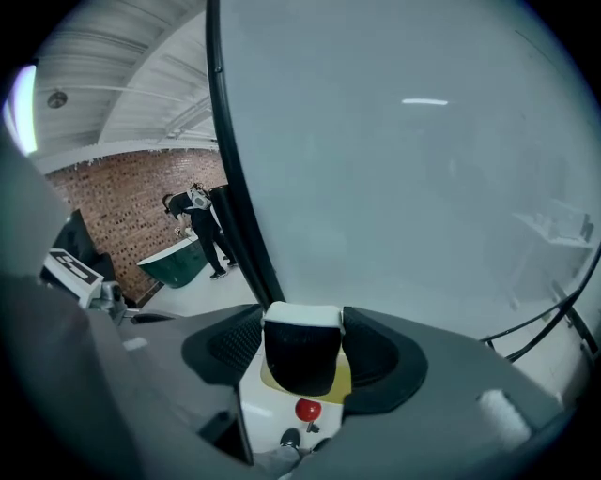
(1) distance camera the surface at 281,244
Solution: Looks like 13.6 cm.
(2) Which is further off, the surface at 416,215 or the surface at 234,276?
Solution: Looks like the surface at 234,276.
(3) Which is at less depth: the surface at 251,176 or the surface at 208,136?
Solution: the surface at 251,176
(4) distance camera the surface at 336,118
Solution: Depth: 7.5 cm.
